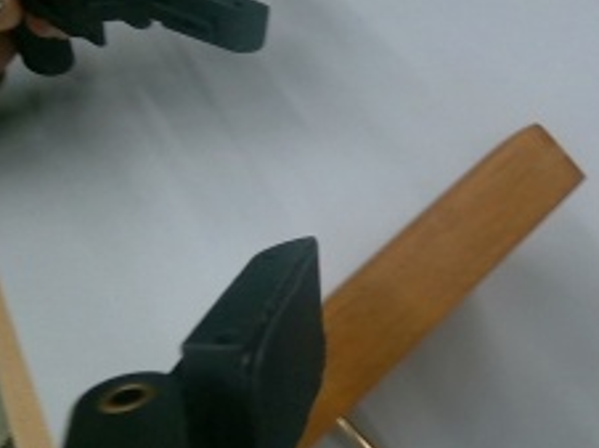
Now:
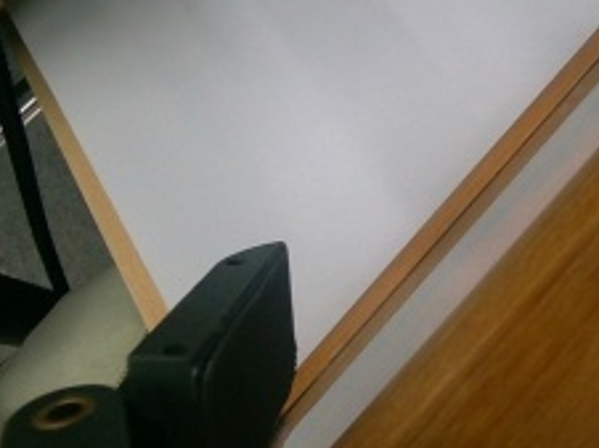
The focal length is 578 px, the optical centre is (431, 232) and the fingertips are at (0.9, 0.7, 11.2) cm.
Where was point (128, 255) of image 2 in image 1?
[12, 364]
